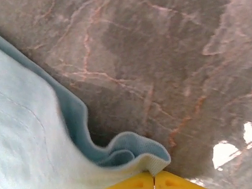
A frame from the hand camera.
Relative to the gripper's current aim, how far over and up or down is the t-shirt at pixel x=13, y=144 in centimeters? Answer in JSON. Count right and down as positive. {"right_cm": -5.8, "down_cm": -1.2}
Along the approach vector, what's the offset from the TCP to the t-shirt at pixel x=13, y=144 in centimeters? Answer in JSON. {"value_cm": 0.9}
